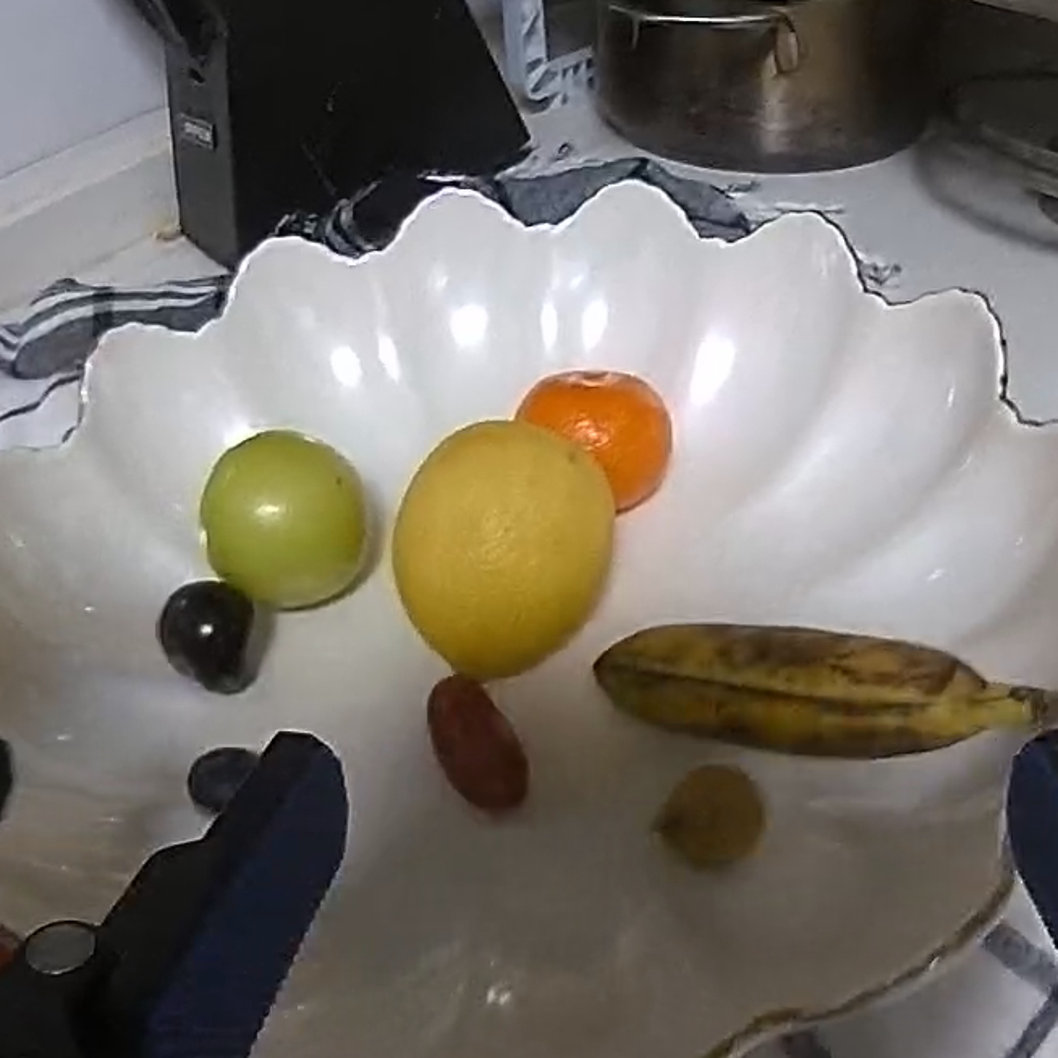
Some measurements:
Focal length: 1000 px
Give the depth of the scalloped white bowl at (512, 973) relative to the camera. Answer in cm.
19.1 cm

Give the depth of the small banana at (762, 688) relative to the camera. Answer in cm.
21.2 cm

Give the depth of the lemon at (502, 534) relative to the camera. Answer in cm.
22.4 cm

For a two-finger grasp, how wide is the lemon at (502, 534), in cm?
5.2 cm

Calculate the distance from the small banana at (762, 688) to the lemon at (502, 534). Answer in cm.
6.8 cm

